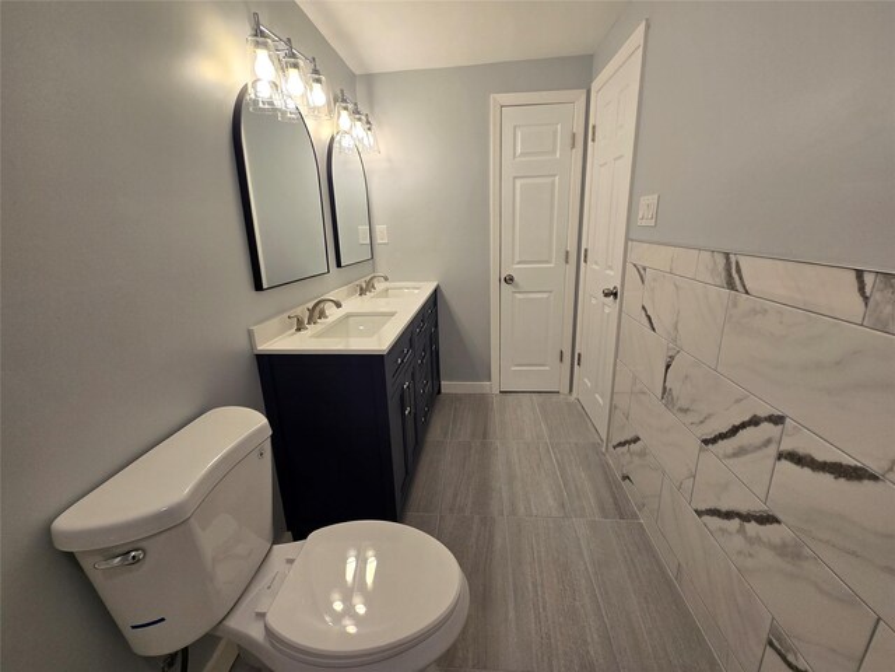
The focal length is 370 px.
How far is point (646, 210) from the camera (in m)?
1.561
